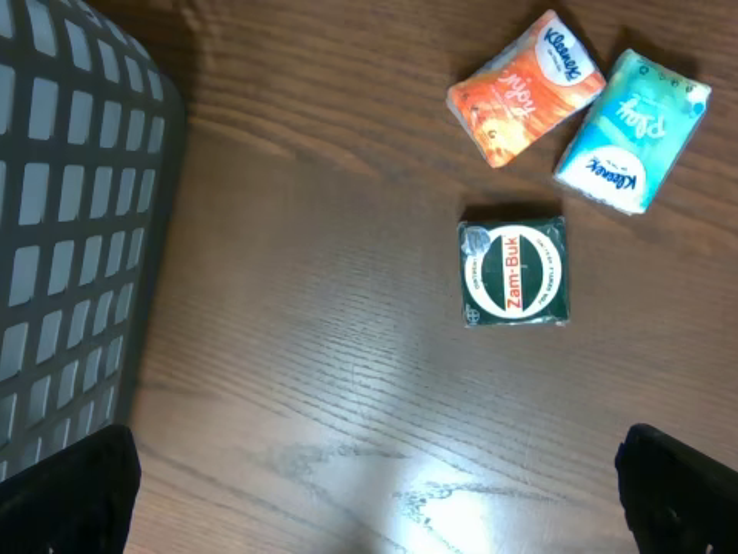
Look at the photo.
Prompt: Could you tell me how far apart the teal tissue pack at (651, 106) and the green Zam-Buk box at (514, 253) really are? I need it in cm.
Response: 10.5 cm

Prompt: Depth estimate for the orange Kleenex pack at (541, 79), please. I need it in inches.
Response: 10.6 in

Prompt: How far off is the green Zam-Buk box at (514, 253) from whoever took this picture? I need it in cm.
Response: 29.3 cm

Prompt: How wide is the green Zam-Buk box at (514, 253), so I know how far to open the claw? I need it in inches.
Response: 2.4 in

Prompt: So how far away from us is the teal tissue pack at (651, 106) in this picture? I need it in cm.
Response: 26.4 cm

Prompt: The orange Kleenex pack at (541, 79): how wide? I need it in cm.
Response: 5.0 cm

